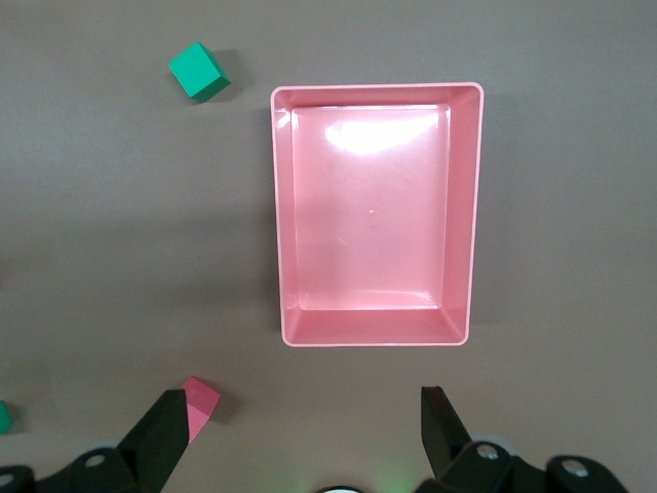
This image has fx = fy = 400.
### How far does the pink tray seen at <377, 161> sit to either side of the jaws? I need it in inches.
3.2 to the right

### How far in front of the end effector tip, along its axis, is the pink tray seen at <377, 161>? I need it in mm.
413

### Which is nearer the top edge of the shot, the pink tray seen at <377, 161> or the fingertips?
the pink tray seen at <377, 161>

